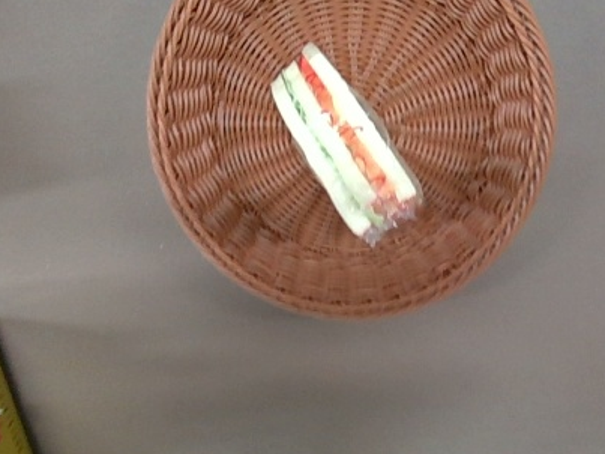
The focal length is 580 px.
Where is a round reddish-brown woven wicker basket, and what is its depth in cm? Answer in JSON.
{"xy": [478, 217], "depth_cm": 46.3}
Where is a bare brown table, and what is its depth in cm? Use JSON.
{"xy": [26, 142], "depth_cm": 47.3}
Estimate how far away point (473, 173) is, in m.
0.47
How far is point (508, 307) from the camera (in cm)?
52.7
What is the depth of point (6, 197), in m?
0.49
